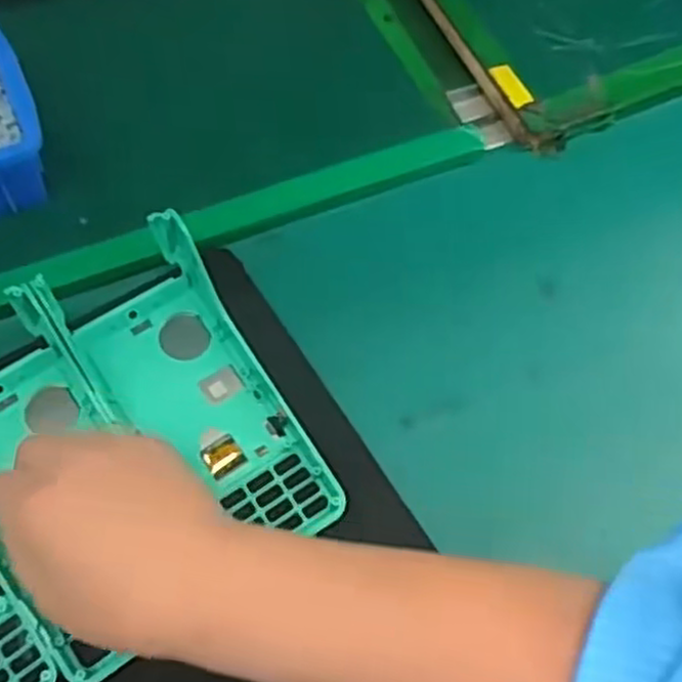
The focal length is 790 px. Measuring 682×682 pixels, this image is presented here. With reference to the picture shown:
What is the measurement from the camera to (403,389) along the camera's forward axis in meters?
0.439

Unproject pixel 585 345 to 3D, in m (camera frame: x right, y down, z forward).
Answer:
(0.144, 0.003, 0.481)

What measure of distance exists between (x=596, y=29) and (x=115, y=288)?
350 millimetres

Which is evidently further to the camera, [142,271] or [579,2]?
[579,2]

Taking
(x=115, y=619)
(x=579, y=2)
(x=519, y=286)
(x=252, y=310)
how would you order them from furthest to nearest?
(x=579, y=2)
(x=519, y=286)
(x=252, y=310)
(x=115, y=619)

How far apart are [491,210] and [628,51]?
0.138 m

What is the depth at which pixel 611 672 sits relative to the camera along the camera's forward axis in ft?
0.802

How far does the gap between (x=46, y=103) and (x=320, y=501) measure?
0.829ft

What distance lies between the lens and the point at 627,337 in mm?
485

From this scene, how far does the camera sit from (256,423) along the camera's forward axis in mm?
396

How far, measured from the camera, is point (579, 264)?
1.627ft

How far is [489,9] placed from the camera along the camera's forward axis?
1.727 feet

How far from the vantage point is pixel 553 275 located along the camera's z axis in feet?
1.610

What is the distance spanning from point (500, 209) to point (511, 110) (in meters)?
0.061

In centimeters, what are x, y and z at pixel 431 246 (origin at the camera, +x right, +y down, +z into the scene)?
(5.5, -5.8, 48.9)

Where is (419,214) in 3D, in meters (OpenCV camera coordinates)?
(0.047, -0.078, 0.492)

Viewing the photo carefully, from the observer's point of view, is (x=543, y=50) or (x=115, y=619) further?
(x=543, y=50)

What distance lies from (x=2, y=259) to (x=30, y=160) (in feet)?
0.210

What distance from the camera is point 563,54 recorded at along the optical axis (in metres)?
0.511

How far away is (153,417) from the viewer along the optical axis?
0.392 metres

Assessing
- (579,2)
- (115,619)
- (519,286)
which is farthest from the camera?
(579,2)

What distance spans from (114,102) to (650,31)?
343mm

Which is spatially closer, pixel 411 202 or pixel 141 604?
pixel 141 604
